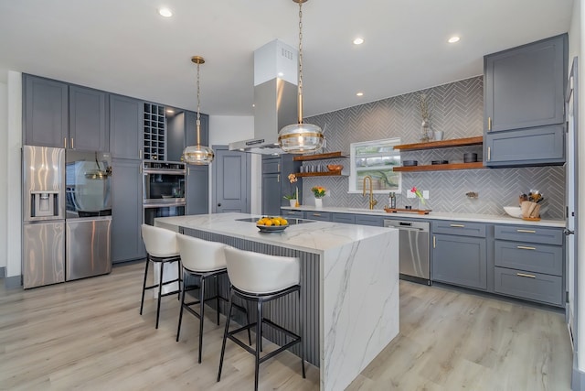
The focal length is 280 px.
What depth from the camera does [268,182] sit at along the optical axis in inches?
231

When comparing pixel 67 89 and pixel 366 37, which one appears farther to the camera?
pixel 67 89

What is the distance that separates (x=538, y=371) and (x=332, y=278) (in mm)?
1645

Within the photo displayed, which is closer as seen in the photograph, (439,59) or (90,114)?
(439,59)

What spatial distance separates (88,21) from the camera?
2.59 metres

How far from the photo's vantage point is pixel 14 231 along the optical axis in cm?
372

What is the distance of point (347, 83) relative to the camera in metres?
4.08

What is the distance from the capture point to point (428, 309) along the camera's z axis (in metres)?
2.98

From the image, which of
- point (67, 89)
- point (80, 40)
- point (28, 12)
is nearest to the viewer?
point (28, 12)

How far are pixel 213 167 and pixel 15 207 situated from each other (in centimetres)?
304

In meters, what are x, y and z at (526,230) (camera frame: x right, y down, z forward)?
(2.45, 0.36, 2.97)

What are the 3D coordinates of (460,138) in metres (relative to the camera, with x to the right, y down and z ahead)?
(2.26, -0.76, 3.82)

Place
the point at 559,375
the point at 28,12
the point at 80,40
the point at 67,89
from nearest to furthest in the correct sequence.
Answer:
the point at 559,375
the point at 28,12
the point at 80,40
the point at 67,89

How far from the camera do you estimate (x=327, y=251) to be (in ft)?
5.49

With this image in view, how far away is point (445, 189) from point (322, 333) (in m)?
3.31

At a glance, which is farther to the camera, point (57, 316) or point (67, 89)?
point (67, 89)

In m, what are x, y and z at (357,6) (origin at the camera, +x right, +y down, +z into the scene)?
(0.55, -1.57, 2.37)

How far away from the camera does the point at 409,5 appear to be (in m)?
2.36

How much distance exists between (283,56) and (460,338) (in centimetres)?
313

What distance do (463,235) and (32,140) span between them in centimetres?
566

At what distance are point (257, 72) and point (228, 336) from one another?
2610 millimetres

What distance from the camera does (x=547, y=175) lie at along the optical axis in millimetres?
3309

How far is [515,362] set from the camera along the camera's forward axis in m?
2.08
